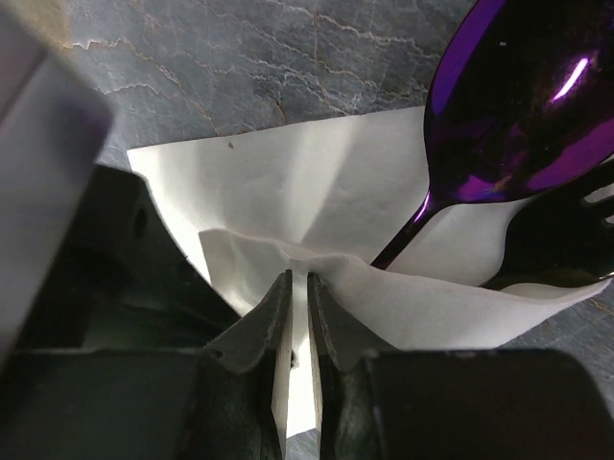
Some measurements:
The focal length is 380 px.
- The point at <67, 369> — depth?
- ~3.3 cm
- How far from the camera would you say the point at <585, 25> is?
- ~7.0 cm
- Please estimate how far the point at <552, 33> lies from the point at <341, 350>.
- ~7.6 cm
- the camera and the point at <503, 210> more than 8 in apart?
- no
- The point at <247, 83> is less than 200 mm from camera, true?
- yes
